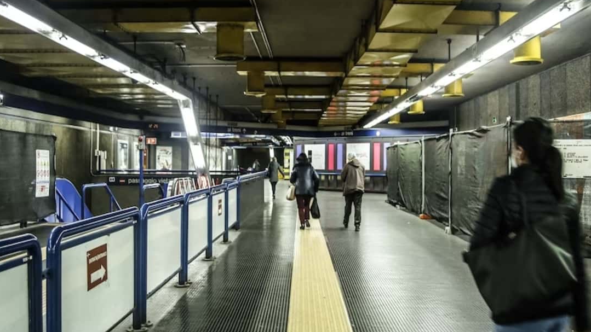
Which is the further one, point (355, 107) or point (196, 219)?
point (355, 107)

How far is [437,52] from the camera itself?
10.4 metres

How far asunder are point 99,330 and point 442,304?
316cm

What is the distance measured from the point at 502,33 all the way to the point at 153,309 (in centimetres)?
574

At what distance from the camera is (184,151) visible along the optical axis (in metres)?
24.0

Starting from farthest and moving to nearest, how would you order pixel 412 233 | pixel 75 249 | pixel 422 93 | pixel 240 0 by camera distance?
pixel 422 93, pixel 412 233, pixel 240 0, pixel 75 249

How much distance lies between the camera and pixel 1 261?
2213 mm

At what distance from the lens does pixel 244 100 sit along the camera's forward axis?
61.5 ft

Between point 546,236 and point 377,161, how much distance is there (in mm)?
19521

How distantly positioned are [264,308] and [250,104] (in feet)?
51.6

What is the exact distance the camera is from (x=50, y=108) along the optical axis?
530 inches

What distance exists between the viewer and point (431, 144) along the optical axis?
34.4 feet

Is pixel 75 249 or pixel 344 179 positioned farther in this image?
pixel 344 179

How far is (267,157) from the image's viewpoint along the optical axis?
56.2m

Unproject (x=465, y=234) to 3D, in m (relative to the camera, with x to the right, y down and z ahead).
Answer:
(3.18, 1.28, 8.32)

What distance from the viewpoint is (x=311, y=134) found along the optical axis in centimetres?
2440

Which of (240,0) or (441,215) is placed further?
(441,215)

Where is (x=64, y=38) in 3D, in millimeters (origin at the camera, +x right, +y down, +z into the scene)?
(-3132, -1746, 6190)

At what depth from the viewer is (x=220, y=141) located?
31.8 m

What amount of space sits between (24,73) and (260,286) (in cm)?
919

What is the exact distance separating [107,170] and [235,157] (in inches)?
1178

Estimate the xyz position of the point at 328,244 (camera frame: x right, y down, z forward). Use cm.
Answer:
(57, 136, 778)

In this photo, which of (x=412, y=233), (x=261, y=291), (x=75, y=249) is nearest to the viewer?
(x=75, y=249)
